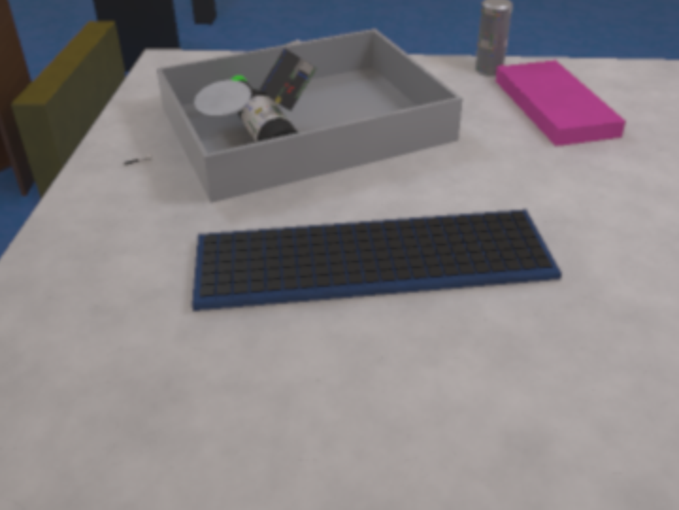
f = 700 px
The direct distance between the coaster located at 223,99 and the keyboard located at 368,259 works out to 401 millimetres.
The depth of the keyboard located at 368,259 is 850 millimetres.
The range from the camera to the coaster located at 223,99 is 1079 millimetres.
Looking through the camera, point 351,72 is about 1277 millimetres away.
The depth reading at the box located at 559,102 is 1120 millimetres.
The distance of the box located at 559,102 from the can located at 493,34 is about 189 millimetres.
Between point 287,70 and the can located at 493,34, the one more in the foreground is point 287,70.
